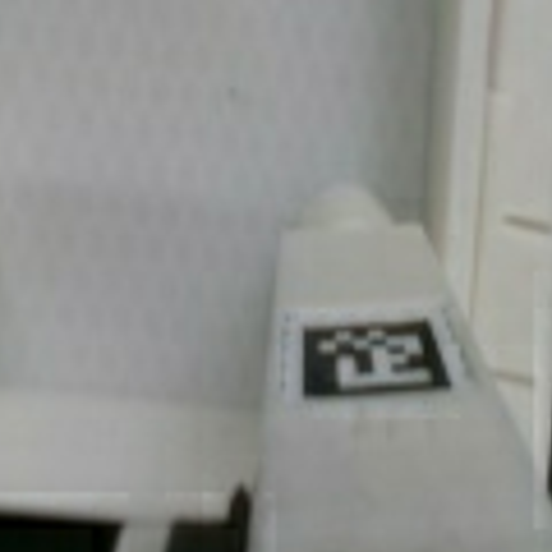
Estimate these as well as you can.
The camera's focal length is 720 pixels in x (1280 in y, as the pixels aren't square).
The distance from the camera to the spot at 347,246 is 0.134 m.
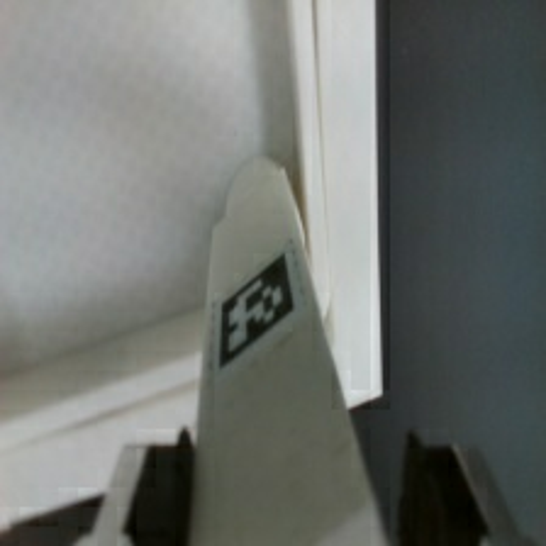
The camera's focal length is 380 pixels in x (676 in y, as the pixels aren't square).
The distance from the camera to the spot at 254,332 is 0.111 m.
